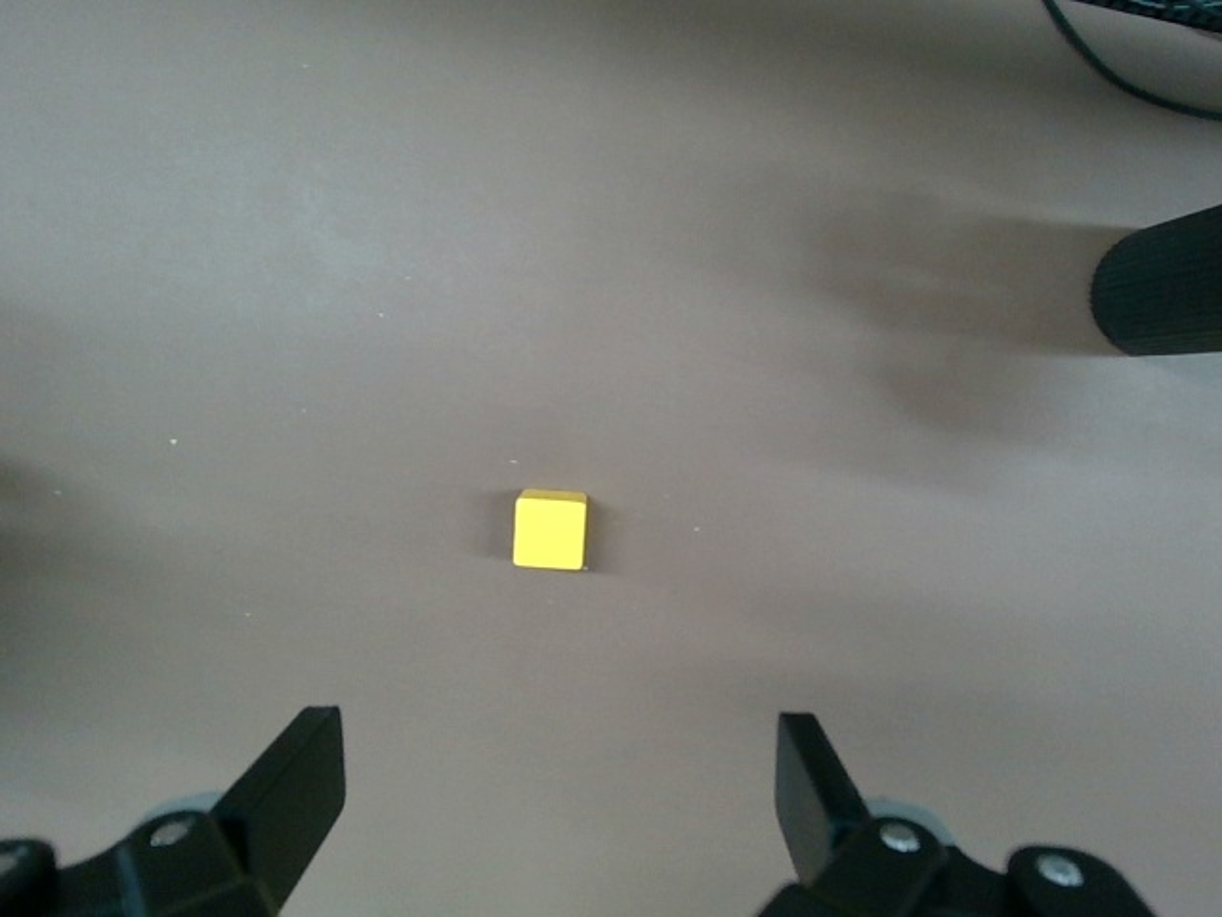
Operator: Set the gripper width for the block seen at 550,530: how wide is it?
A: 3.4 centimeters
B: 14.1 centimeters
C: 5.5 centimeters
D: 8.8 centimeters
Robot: C
